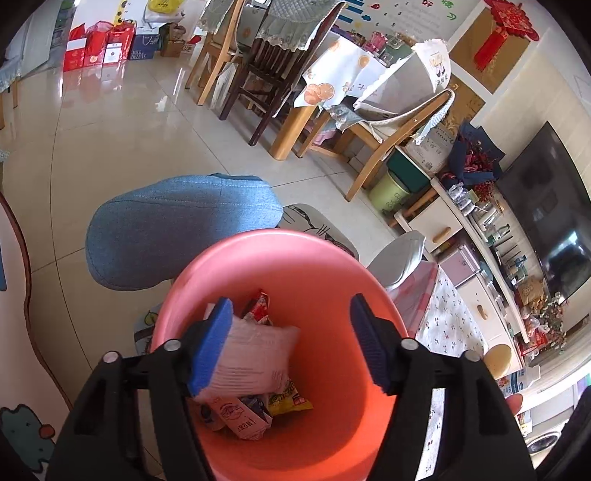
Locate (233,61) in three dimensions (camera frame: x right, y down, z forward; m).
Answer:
(-0.384, -1.123, 1.077)

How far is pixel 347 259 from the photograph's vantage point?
0.213 meters

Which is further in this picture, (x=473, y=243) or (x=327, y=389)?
(x=473, y=243)

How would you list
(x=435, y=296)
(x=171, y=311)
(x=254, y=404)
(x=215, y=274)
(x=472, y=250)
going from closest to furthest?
(x=171, y=311), (x=215, y=274), (x=254, y=404), (x=435, y=296), (x=472, y=250)

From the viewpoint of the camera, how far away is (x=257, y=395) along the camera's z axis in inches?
8.76

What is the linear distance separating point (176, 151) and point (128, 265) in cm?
96.6

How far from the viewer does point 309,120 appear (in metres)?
1.355

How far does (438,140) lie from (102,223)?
162.3 cm

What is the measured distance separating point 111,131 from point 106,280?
1163 millimetres

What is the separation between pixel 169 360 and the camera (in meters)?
0.062

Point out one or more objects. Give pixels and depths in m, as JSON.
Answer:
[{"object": "pale pink packet", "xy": [257, 355], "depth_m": 0.221}]

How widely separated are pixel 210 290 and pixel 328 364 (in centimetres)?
17.6

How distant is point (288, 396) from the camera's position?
0.823 feet

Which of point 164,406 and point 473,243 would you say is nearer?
point 164,406

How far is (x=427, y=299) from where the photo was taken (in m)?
0.343

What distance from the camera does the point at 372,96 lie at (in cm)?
98.2

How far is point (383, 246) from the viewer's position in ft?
4.197

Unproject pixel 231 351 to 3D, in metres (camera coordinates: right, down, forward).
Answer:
(-0.062, 0.109, 0.201)
